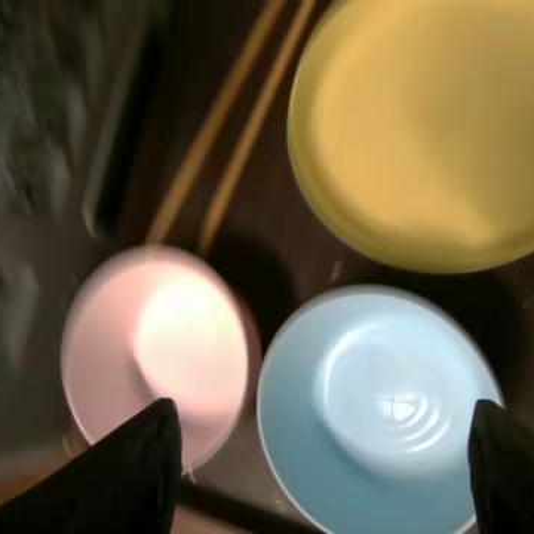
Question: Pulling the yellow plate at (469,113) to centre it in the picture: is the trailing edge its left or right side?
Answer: right

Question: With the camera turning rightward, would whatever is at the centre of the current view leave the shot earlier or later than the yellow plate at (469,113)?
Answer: earlier

